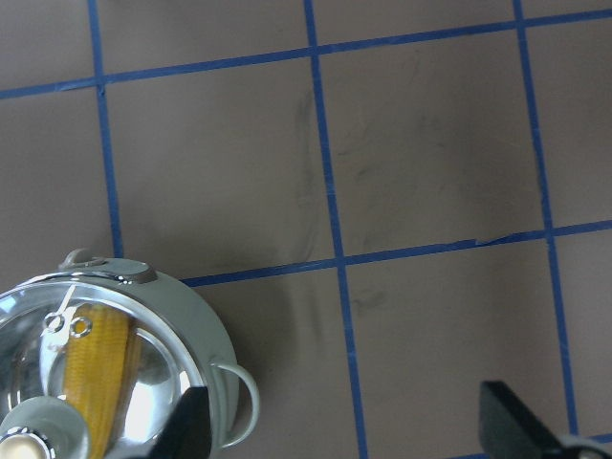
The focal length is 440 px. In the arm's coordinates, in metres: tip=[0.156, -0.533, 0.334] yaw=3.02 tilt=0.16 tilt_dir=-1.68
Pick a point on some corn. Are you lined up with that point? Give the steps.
Corn: at (97, 363)
Going straight down, the gripper lands at: (321, 301)
Error right in the image ≈ -0.204 m
Error up in the image ≈ -0.044 m
Image right, in the arm's axes = (cos(yaw), sin(yaw)) = (cos(3.02), sin(3.02)) = (-0.993, 0.121)
Image up, in the arm's axes = (-sin(yaw), cos(yaw)) = (-0.121, -0.993)
Move = error right * image right + error up * image up = -0.204 * (-0.993, 0.121) + (-0.044) * (-0.121, -0.993) = (0.208, 0.019) m
Goal = tip + move = (0.156, -0.533) + (0.208, 0.019) = (0.364, -0.514) m
Distance to move = sqrt(0.208^2 + 0.019^2) = 0.209 m
Lined up (within 0.02 m)? 0.209 >= 0.02, so no
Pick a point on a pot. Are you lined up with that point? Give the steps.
Pot: at (206, 335)
Going straight down, the gripper lands at: (321, 301)
Error right in the image ≈ -0.105 m
Error up in the image ≈ -0.020 m
Image right, in the arm's axes = (cos(yaw), sin(yaw)) = (cos(3.02), sin(3.02)) = (-0.993, 0.121)
Image up, in the arm's axes = (-sin(yaw), cos(yaw)) = (-0.121, -0.993)
Move = error right * image right + error up * image up = -0.105 * (-0.993, 0.121) + (-0.020) * (-0.121, -0.993) = (0.107, 0.007) m
Goal = tip + move = (0.156, -0.533) + (0.107, 0.007) = (0.263, -0.526) m
Distance to move = sqrt(0.107^2 + 0.007^2) = 0.107 m
Lined up (within 0.02 m)? 0.107 >= 0.02, so no
